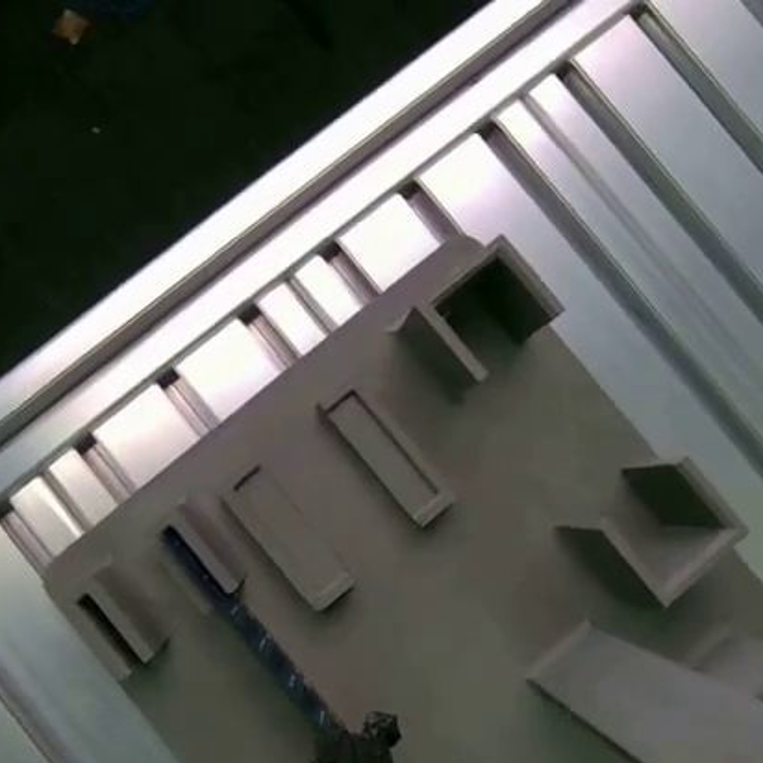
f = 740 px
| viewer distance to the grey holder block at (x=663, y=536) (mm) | 261 |
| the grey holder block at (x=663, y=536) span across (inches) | 1.9 |
